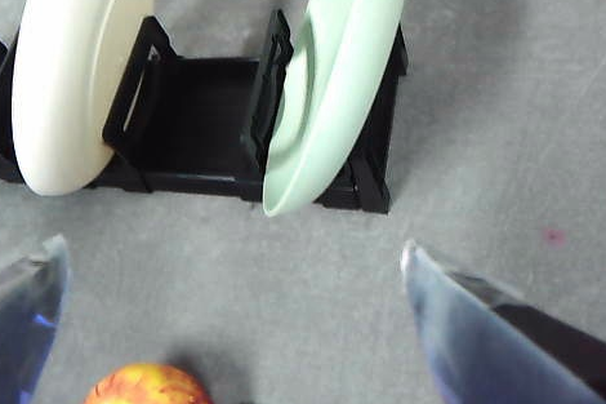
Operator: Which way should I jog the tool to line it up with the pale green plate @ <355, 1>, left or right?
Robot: right
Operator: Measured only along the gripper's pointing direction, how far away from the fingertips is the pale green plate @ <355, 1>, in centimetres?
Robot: 12.5 centimetres
